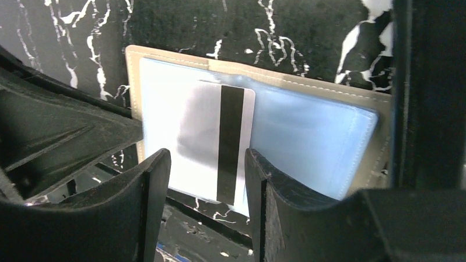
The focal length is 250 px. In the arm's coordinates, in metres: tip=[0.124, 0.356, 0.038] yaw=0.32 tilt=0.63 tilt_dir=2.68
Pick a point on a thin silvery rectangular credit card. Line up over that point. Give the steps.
Thin silvery rectangular credit card: at (197, 112)
Where the gripper would land: (216, 144)
Offset right in the image ≈ -0.012 m
Offset up in the image ≈ 0.020 m
Image right, in the arm's axes = (cos(yaw), sin(yaw)) = (cos(0.32), sin(0.32)) = (0.949, 0.315)
Image up, in the arm's axes = (-sin(yaw), cos(yaw)) = (-0.315, 0.949)
Move = offset right × image right + offset up × image up = -0.012 × (0.949, 0.315) + 0.020 × (-0.315, 0.949) = (-0.018, 0.015) m
New position = tip + move = (0.124, 0.356) + (-0.018, 0.015) = (0.106, 0.371) m
Distance to move = √((-0.018)² + 0.015²) = 0.023 m
Lined up before moving (within 0.02 m)? 0.023 ≥ 0.02, so no
